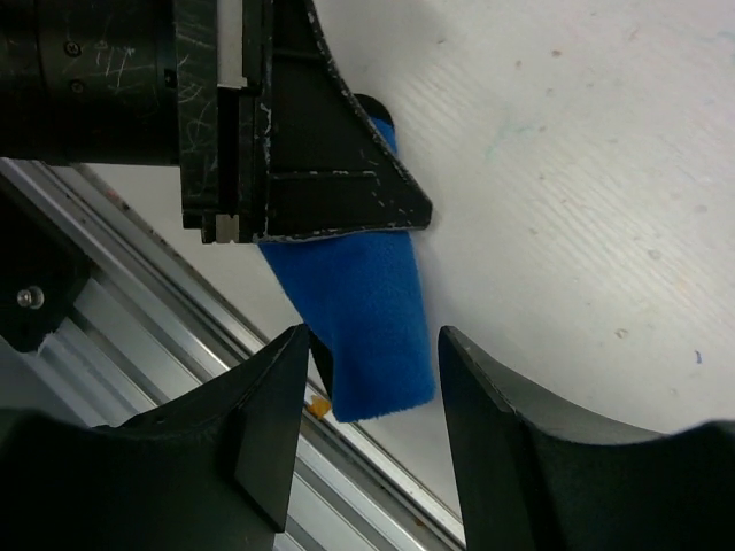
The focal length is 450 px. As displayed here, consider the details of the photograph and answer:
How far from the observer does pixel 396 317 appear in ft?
0.595

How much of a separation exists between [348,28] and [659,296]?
0.184m

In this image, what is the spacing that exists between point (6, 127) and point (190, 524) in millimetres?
120

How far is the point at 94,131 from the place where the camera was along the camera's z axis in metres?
0.128

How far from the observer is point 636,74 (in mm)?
184

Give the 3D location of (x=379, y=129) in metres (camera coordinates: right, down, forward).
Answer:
(0.001, -0.066, 0.195)

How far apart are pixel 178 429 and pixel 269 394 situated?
31 millimetres

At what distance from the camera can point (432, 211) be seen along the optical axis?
19.8 cm

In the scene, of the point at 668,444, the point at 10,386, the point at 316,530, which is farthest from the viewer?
the point at 10,386

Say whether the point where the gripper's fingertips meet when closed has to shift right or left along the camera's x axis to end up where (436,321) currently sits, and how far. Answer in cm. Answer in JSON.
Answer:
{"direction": "right", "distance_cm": 3.0}

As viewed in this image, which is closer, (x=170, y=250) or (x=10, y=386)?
(x=170, y=250)

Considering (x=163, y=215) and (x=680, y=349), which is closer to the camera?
(x=680, y=349)

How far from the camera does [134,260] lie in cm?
24.6

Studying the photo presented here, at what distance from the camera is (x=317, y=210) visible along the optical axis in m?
0.170

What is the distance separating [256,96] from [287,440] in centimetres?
9.8

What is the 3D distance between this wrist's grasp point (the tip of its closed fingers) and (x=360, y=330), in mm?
29

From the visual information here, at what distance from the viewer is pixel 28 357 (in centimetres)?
26.6

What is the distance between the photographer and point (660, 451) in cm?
3.9

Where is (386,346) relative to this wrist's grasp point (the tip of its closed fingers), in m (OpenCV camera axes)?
(0.005, 0.007, 0.028)

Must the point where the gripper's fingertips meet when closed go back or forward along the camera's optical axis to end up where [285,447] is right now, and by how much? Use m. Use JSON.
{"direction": "back", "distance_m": 0.036}

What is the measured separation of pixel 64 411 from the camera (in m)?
0.261

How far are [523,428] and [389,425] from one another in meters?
0.161

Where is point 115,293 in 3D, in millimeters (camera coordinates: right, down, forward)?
(-146, 6, 250)

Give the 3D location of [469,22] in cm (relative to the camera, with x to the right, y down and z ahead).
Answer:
(4.1, -11.5, 19.8)

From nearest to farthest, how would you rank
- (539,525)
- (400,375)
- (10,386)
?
(539,525), (400,375), (10,386)

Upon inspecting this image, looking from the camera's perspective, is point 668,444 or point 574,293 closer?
point 668,444

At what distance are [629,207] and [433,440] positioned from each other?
136 mm
